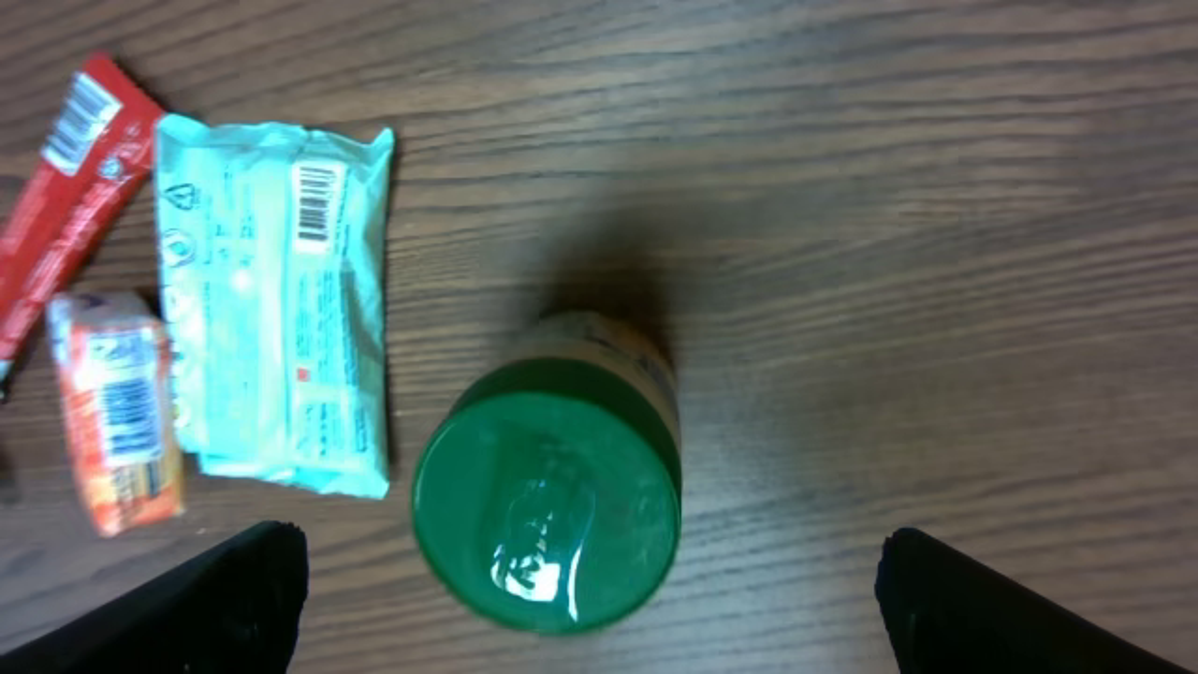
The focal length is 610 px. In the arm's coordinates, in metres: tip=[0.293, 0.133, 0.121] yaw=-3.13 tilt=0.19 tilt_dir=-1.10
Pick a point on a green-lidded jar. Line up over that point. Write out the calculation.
Green-lidded jar: at (547, 489)
Spot straight below the gripper: (610, 441)
Offset right in the picture ≈ -0.014 m
Offset up in the picture ≈ -0.013 m
Picture right, in the arm's axes = (cos(yaw), sin(yaw)) = (cos(-3.13), sin(-3.13)) = (-1.000, -0.012)
Picture up, in the arm's axes = (-sin(yaw), cos(yaw)) = (0.012, -1.000)
Move = offset right * picture right + offset up * picture up = -0.014 * (-1.000, -0.012) + (-0.013) * (0.012, -1.000) = (0.014, 0.013) m
Goal = tip + move = (0.293, 0.133) + (0.014, 0.013) = (0.307, 0.146) m
Distance to move = sqrt(0.014^2 + 0.013^2) = 0.019 m
Already lined up (within 0.02 m)? 0.019 < 0.02, so yes
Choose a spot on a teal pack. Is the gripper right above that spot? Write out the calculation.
Teal pack: at (272, 188)
Spot straight below the gripper: (610, 441)
Offset right in the picture ≈ -0.115 m
Offset up in the picture ≈ 0.053 m
Picture right, in the arm's axes = (cos(yaw), sin(yaw)) = (cos(-3.13), sin(-3.13)) = (-1.000, -0.012)
Picture up, in the arm's axes = (-sin(yaw), cos(yaw)) = (0.012, -1.000)
Move = offset right * picture right + offset up * picture up = -0.115 * (-1.000, -0.012) + 0.053 * (0.012, -1.000) = (0.116, -0.052) m
Goal = tip + move = (0.293, 0.133) + (0.116, -0.052) = (0.409, 0.081) m
Distance to move = sqrt(0.116^2 + (-0.052)^2) = 0.127 m
Lined up (within 0.02 m)? 0.127 >= 0.02, so no
